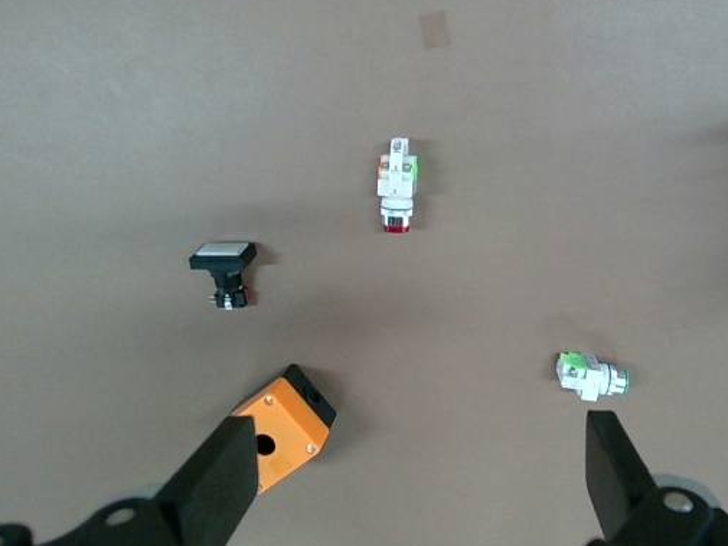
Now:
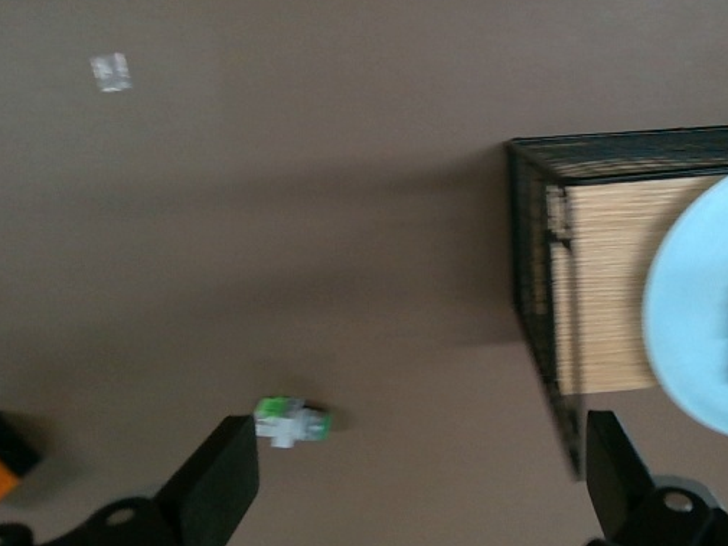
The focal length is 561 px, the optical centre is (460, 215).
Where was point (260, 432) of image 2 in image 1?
[568, 385]
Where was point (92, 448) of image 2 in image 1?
[385, 404]
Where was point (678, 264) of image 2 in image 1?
out of view
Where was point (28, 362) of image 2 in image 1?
[332, 317]
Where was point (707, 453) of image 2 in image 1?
out of view
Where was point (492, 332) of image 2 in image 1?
out of view
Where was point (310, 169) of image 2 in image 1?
[623, 120]
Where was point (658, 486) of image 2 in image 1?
on the gripper
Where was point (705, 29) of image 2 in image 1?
out of view
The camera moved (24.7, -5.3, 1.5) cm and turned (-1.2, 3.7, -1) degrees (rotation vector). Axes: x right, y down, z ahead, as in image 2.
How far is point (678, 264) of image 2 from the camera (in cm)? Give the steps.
In image 1: out of view, so can't triangulate
Depth ≈ 33.1 cm
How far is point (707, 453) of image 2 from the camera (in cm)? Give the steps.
In image 1: out of view, so can't triangulate
Depth ≈ 55.9 cm
